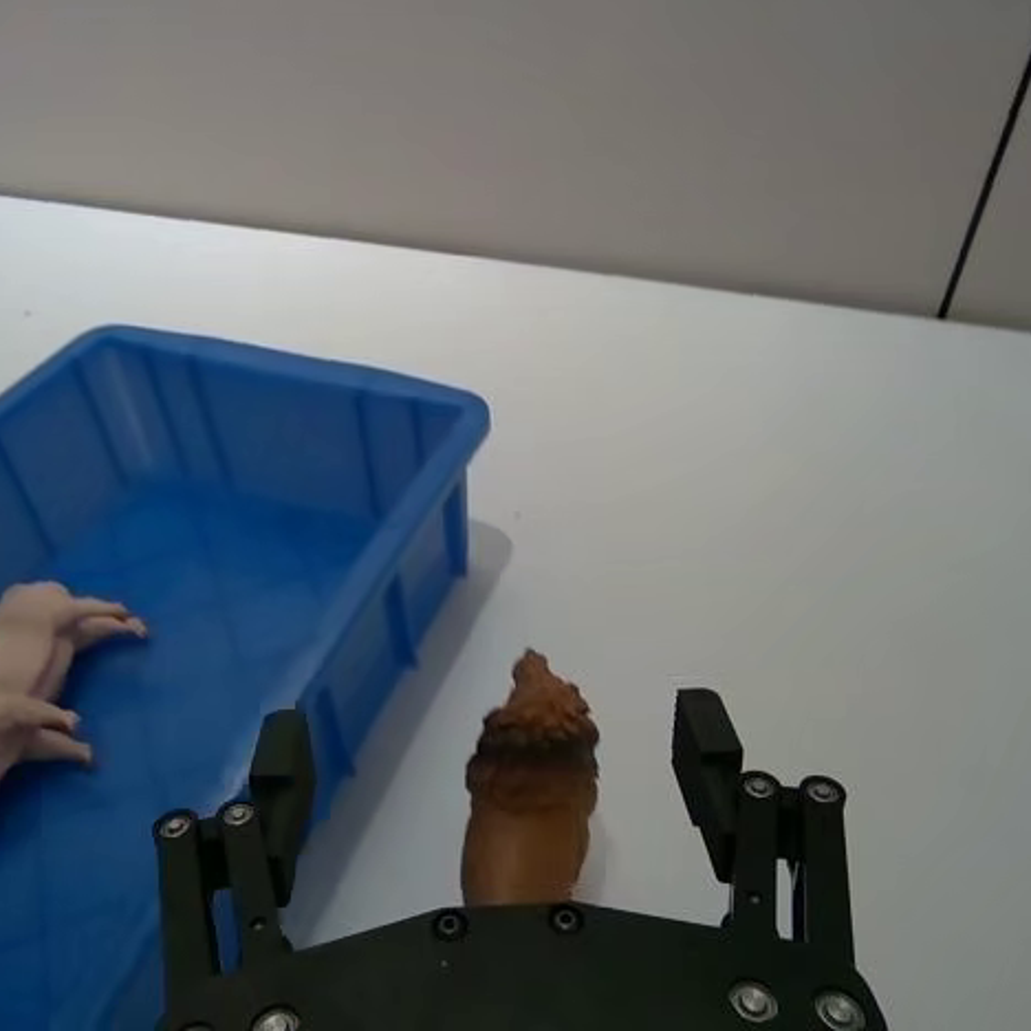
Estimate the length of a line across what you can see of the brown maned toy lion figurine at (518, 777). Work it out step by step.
Actual span: about 3.3 cm
Endpoints: (465, 775), (595, 782)
Apparent span = sqrt((595 - 465)^2 + (782 - 775)^2) = 130 px
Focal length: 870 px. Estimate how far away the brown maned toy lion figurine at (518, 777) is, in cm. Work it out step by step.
Depth = focal length * actual span / apparent span = 870 * 3.3 / 130 = 22.1 cm
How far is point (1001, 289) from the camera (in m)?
0.453
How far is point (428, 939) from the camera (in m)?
0.110
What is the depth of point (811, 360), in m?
0.439
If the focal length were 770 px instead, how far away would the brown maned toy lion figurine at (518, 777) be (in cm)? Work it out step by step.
Depth = focal length * actual span / apparent span = 770 * 3.3 / 130 = 19.5 cm
